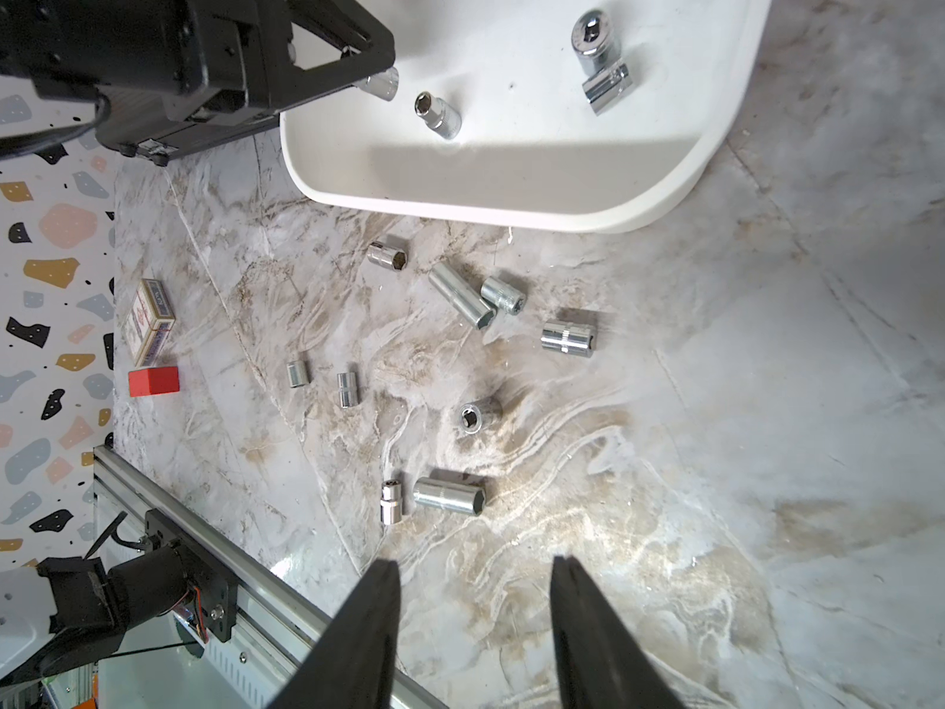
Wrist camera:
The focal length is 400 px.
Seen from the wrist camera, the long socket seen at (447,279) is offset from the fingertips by 2.1 cm left.
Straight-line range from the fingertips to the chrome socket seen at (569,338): 13.6 cm.
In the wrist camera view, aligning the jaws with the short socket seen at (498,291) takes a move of 1.1 cm right and 1.4 cm up.
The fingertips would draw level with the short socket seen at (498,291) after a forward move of 16.0 cm.
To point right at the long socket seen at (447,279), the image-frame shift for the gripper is up.
